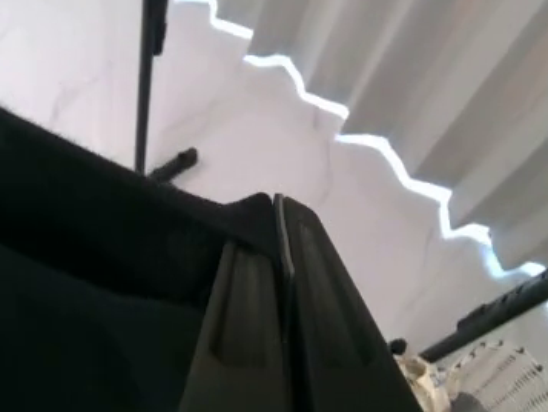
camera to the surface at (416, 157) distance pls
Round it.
137 centimeters
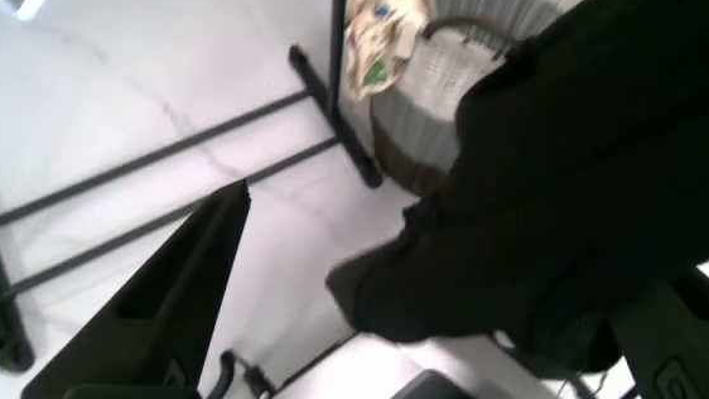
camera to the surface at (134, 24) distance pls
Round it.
101 centimeters
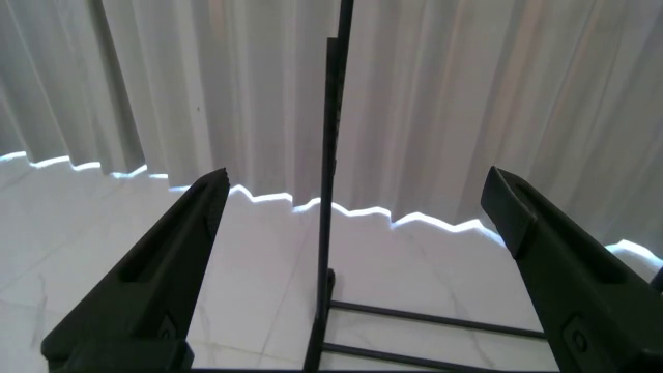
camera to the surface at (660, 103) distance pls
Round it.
102 centimeters
